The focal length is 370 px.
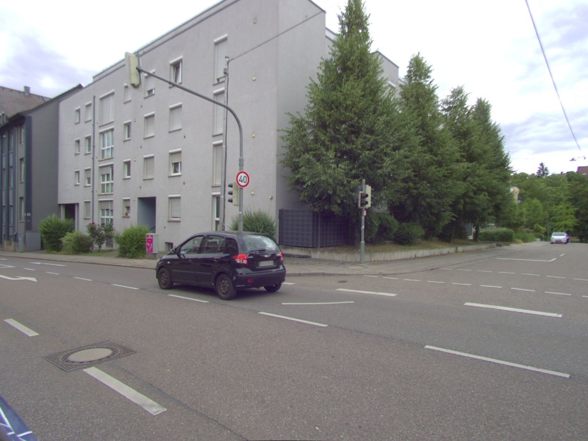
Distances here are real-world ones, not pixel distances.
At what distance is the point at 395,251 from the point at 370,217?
6.75ft

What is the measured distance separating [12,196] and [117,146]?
59.0 ft

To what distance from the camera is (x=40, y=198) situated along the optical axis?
114 ft

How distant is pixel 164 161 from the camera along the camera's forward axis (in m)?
23.3

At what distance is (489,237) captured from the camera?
42645 millimetres

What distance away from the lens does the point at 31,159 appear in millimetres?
34139

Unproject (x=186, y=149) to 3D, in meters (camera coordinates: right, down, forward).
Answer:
(-6.42, -4.14, 21.69)

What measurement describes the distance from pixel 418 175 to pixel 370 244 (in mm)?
4483

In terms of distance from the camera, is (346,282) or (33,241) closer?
(346,282)

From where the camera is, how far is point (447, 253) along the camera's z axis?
71.9 feet

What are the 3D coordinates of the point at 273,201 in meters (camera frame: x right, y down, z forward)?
(-0.97, -0.84, 17.09)

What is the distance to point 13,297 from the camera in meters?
8.05

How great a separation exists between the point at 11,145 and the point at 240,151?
33671mm

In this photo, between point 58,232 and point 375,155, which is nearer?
point 375,155

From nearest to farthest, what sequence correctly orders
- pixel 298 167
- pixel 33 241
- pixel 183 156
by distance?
1. pixel 298 167
2. pixel 183 156
3. pixel 33 241

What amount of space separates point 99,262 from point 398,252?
1545cm

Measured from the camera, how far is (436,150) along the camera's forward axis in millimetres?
20487

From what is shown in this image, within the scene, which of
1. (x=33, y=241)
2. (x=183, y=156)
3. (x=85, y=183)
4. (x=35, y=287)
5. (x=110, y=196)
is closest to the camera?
(x=35, y=287)

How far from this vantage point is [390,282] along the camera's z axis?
10.5 meters

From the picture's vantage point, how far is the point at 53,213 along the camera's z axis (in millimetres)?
35722

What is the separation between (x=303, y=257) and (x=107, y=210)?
26.1 m

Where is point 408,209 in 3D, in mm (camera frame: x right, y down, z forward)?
(6233, -587, 20165)

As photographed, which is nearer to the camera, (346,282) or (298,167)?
(346,282)
